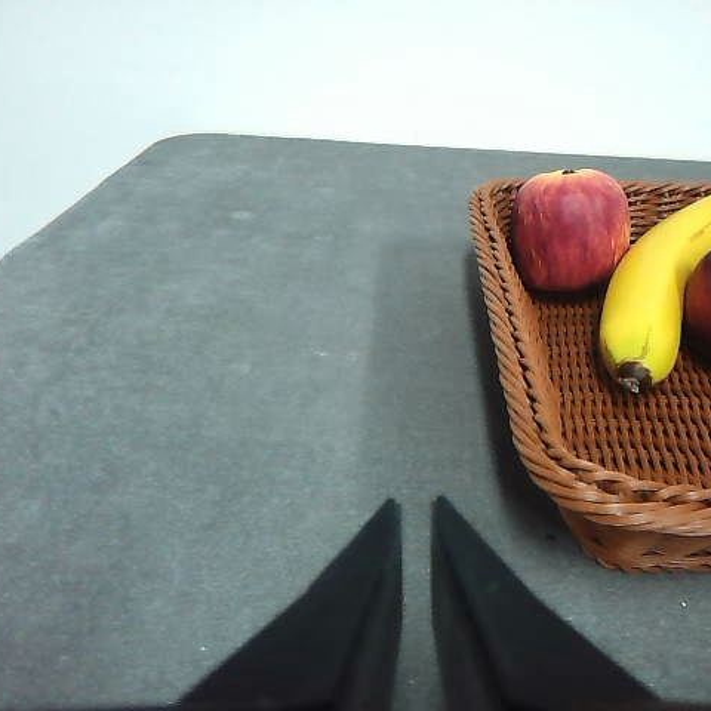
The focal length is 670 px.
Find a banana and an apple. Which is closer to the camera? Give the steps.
Banana: pixel (640, 319), depth: about 32.6 cm
Apple: pixel (569, 214), depth: about 37.1 cm
Depths: 32.6 < 37.1
Closer to the camera: banana
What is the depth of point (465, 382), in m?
0.35
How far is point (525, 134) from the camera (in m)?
0.71
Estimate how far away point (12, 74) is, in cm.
66.7
